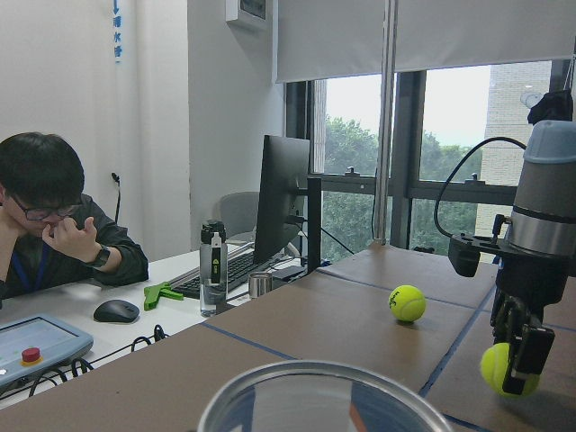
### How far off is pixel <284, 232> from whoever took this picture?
1.21 meters

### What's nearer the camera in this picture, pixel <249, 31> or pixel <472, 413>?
pixel <472, 413>

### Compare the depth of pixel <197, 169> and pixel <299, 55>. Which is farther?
pixel <299, 55>

